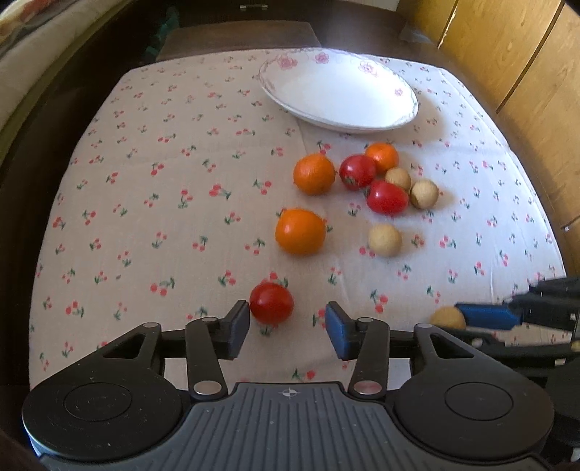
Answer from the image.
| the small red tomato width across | 2.8 cm |
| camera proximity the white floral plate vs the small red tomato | The small red tomato |
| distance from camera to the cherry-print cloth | 21.7 cm |
